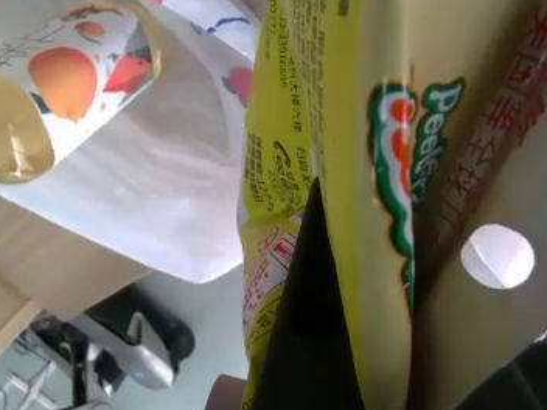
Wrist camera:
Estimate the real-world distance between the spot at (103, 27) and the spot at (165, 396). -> 224.4 cm
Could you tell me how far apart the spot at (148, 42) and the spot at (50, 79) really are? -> 9.0 cm
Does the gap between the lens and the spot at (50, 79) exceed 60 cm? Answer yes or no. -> no
